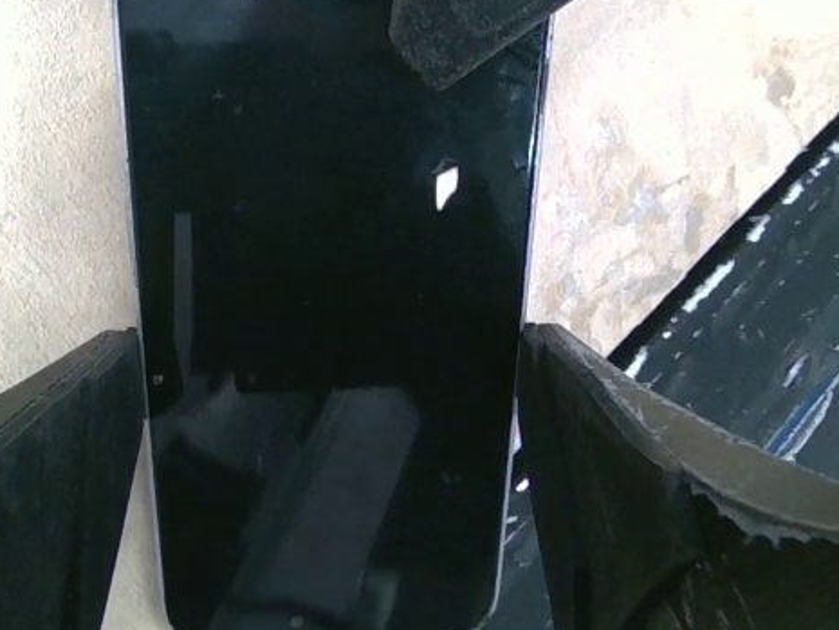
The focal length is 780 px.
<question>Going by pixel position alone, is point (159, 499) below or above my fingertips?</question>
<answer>below</answer>
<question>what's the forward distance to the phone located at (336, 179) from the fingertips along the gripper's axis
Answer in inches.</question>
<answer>about 0.5 in</answer>
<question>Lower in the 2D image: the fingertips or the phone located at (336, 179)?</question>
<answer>the fingertips</answer>
